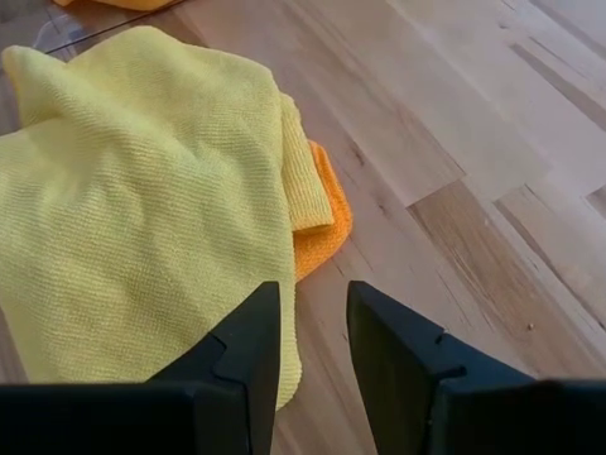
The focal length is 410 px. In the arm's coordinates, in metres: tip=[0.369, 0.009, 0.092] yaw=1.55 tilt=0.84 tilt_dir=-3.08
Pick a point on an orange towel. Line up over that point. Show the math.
Orange towel: pixel (330, 231)
Where the gripper would land: (322, 362)
Offset right in the picture: about 0.007 m
Offset up in the picture: about 0.060 m
Picture right, in the arm's axes = (cos(yaw), sin(yaw)) = (cos(1.55), sin(1.55)) = (0.021, 1.000)
Picture up, in the arm's axes = (-sin(yaw), cos(yaw)) = (-1.000, 0.021)
Move = offset right * picture right + offset up * picture up = 0.007 * (0.021, 1.000) + 0.060 * (-1.000, 0.021) = (-0.060, 0.008) m
Target = tip + move = (0.369, 0.009) + (-0.060, 0.008) = (0.309, 0.017) m
Length of the move = sqrt((-0.060)^2 + 0.008^2) = 0.061 m
Lined up before the move (within 0.02 m)? 0.061 >= 0.02, so no
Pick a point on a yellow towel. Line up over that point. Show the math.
Yellow towel: pixel (121, 201)
Where the gripper would land: (322, 362)
Offset right in the picture: about -0.085 m
Offset up in the picture: about 0.059 m
Picture right, in the arm's axes = (cos(yaw), sin(yaw)) = (cos(1.55), sin(1.55)) = (0.021, 1.000)
Picture up, in the arm's axes = (-sin(yaw), cos(yaw)) = (-1.000, 0.021)
Move = offset right * picture right + offset up * picture up = -0.085 * (0.021, 1.000) + 0.059 * (-1.000, 0.021) = (-0.061, -0.084) m
Target = tip + move = (0.369, 0.009) + (-0.061, -0.084) = (0.308, -0.075) m
Length of the move = sqrt((-0.061)^2 + (-0.084)^2) = 0.104 m
Lined up before the move (within 0.02 m)? 0.104 >= 0.02, so no
